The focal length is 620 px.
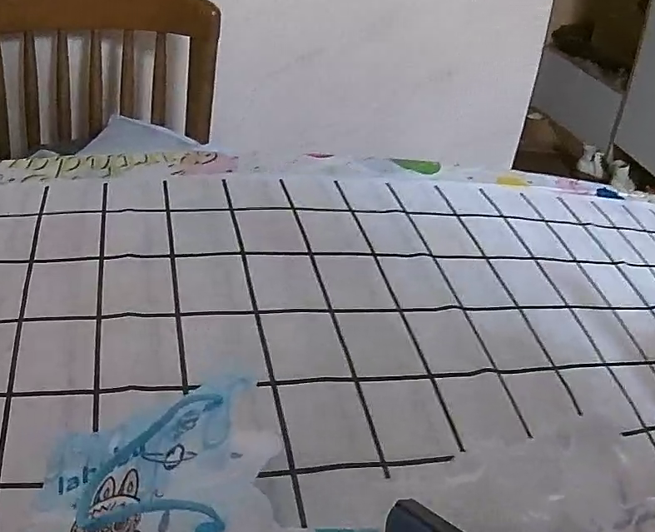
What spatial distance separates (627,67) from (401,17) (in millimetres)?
1824

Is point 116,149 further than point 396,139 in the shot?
No

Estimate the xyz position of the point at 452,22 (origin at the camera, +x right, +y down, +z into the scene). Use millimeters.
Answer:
(256, -467, 1125)

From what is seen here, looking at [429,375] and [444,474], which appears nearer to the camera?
[444,474]

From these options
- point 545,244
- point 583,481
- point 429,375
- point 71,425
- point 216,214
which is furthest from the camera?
point 545,244

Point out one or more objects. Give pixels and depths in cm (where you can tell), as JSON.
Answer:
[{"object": "crumpled clear plastic bag", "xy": [551, 478]}, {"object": "cartoon rabbit", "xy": [111, 531], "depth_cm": 17.1}, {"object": "black grid", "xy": [276, 285], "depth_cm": 32.1}, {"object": "brown wooden chair", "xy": [76, 61], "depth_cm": 90.4}]

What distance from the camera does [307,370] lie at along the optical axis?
10.84 inches

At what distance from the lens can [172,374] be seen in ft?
0.85

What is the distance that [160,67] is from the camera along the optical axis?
2.907 ft

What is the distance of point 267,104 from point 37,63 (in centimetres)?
41.1

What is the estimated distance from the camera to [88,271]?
30.4 centimetres

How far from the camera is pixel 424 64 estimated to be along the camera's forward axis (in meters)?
1.16

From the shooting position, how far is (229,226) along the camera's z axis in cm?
35.9

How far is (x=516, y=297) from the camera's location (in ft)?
1.16

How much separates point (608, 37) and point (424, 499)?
9.584 feet

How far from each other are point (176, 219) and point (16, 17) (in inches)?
26.52

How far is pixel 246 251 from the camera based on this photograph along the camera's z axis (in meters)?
0.34

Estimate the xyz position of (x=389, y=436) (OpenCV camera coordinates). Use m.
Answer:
(0.027, 0.070, 0.253)
